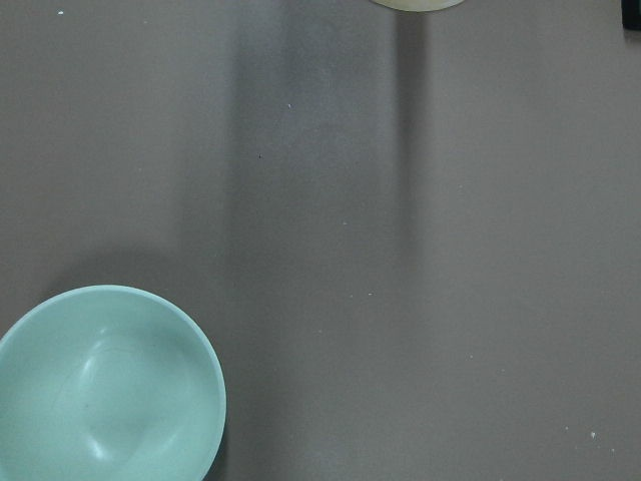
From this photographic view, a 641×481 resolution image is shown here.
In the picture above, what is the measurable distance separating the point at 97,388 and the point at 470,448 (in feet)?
0.826

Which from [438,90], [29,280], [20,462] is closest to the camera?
[20,462]

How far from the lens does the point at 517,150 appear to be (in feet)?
1.125

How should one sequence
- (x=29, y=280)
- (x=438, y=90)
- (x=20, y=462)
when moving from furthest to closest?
(x=438, y=90) → (x=29, y=280) → (x=20, y=462)

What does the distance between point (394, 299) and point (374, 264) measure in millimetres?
28

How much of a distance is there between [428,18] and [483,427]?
0.988 ft

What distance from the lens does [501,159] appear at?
0.341m

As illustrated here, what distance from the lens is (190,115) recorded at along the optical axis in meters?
0.334

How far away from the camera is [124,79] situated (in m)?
0.334

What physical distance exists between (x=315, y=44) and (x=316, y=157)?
8.7 centimetres

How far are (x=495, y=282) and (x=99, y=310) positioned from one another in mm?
264

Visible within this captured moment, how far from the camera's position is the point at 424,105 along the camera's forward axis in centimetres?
34.4

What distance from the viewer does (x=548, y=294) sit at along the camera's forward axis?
331 mm

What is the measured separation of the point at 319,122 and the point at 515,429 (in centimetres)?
25.6

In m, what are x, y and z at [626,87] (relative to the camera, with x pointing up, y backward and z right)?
(0.116, -0.353, 0.235)

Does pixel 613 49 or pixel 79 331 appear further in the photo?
pixel 613 49

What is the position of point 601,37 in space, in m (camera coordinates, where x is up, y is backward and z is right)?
(0.157, -0.357, 0.218)

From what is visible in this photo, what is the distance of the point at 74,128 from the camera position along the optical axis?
32.8 cm

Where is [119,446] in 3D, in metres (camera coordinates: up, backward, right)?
(-0.134, -0.297, -0.130)

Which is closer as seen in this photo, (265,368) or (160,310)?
(160,310)

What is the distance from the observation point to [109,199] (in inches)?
12.72

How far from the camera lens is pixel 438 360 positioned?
0.321 m

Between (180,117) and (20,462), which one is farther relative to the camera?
(180,117)
